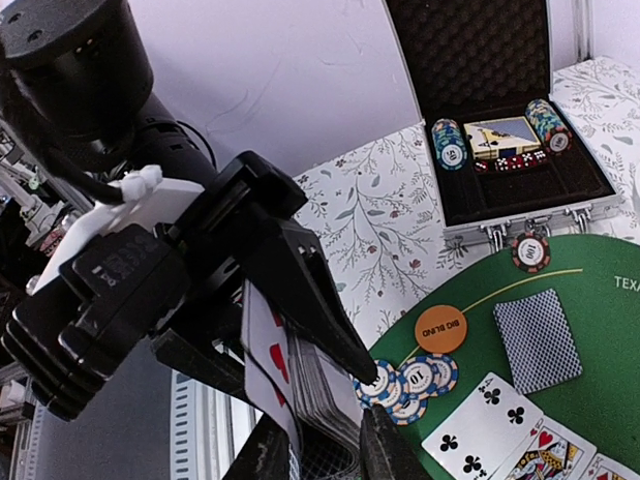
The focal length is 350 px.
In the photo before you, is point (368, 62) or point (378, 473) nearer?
point (378, 473)

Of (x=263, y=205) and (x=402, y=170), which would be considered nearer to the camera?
(x=263, y=205)

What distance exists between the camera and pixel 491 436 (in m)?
0.223

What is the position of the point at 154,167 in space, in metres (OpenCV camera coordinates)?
(-0.047, -0.021, 0.092)

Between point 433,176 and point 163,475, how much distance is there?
1.504 feet

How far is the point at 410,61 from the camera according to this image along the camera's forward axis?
0.403 m

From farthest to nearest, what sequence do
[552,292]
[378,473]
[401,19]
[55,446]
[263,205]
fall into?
[55,446], [401,19], [552,292], [263,205], [378,473]

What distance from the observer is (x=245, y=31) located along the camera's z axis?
45.3cm

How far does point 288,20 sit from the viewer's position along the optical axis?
452 mm

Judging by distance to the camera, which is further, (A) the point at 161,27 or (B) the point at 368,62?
(B) the point at 368,62

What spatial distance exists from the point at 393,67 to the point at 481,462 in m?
0.546

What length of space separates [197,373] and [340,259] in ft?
0.947

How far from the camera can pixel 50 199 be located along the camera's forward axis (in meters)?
1.008

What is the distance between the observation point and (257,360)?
0.091 m

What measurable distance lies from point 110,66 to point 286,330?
12.2 cm

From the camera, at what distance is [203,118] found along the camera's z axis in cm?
53.5

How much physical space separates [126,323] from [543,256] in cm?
34.0

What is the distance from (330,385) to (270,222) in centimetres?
6.0

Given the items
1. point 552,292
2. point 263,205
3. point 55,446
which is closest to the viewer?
point 263,205

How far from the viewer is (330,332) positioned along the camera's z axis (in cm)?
13.2

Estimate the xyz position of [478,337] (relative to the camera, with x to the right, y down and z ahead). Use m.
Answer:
(0.140, 0.087, 0.284)

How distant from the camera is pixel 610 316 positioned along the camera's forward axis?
23.5cm

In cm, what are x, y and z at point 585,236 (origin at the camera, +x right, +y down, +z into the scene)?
(26.2, -0.3, 28.0)
